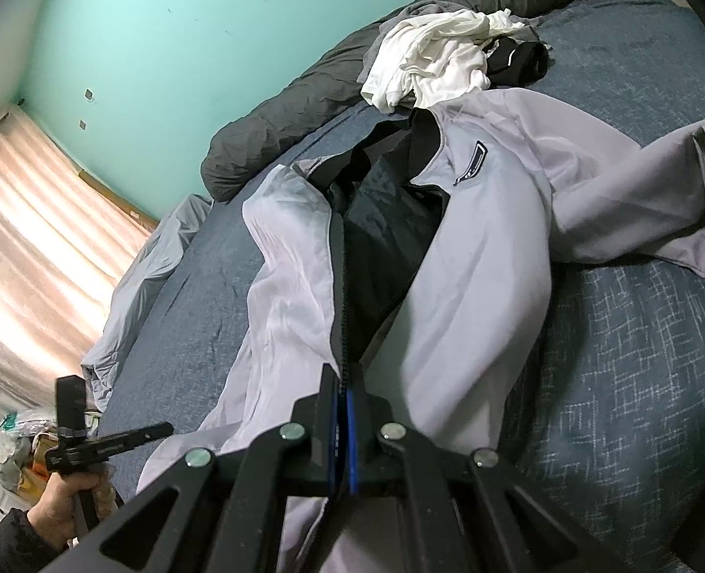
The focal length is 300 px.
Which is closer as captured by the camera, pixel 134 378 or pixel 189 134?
pixel 134 378

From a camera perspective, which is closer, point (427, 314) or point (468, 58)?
point (427, 314)

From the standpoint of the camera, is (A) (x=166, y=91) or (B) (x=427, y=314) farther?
(A) (x=166, y=91)

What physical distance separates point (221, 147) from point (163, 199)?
38.50 inches

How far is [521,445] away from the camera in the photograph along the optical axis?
4.91 inches

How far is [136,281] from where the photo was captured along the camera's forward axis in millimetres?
1130

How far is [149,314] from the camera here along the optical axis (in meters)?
1.002

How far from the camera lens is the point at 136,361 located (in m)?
0.767

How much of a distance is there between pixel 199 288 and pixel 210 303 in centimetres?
17.1

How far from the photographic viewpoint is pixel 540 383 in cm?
13.9

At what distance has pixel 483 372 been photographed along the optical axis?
10.4cm

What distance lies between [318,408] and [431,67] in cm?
53.2

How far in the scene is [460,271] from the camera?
138 millimetres

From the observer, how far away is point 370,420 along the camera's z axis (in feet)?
0.282

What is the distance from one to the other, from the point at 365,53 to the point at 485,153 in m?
0.699

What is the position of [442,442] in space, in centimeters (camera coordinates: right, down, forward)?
(3.4, 5.8, 9.9)

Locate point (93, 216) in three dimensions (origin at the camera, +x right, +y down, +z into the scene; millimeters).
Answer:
(-1761, -503, 1437)
